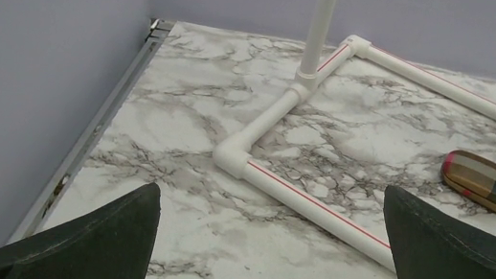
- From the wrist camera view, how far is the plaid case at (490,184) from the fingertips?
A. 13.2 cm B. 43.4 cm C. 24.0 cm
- B.
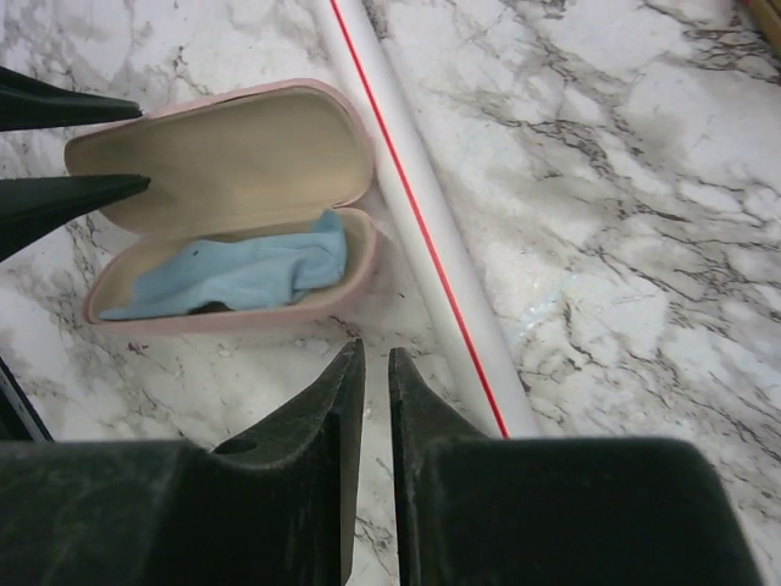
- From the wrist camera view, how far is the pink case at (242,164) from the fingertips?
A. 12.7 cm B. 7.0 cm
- A.
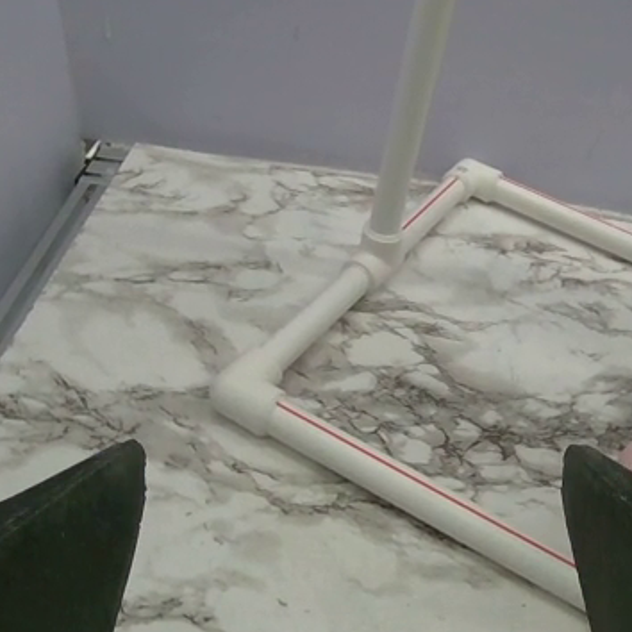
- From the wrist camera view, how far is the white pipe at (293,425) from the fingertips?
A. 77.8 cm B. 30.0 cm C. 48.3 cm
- B.
